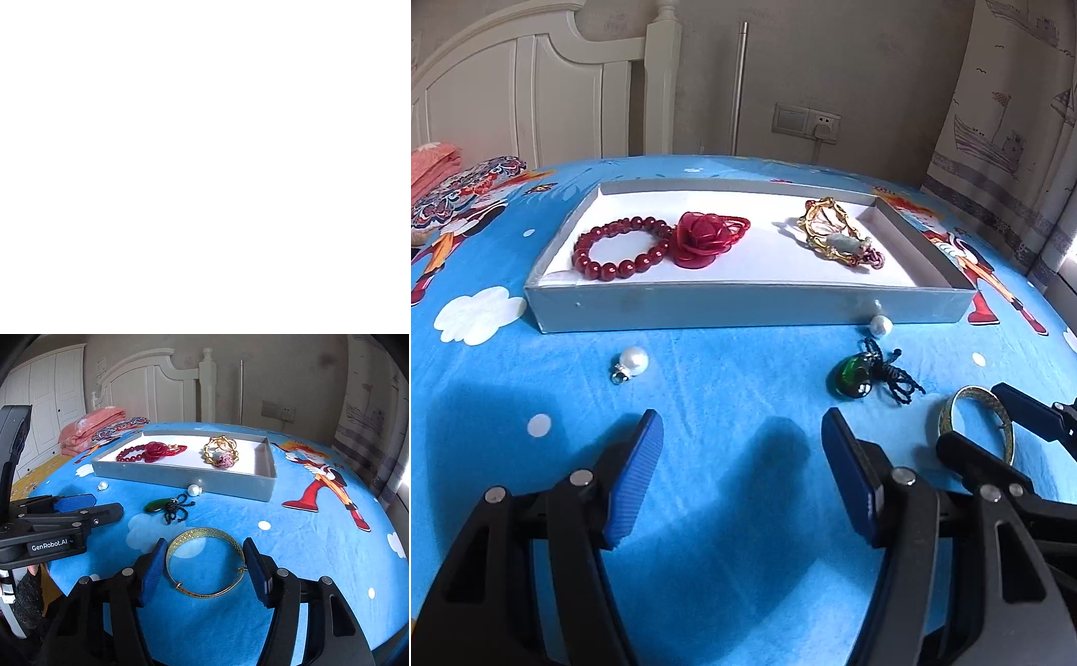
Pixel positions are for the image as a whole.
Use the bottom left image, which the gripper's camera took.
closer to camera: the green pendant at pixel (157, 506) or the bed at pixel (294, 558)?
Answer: The bed
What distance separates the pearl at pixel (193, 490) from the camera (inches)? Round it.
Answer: 7 in
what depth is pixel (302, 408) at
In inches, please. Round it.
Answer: 22 in
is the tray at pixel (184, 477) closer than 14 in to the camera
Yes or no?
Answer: Yes
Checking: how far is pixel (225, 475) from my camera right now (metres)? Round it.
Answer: 0.17 m
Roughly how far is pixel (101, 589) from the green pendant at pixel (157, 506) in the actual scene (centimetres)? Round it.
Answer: 11 cm
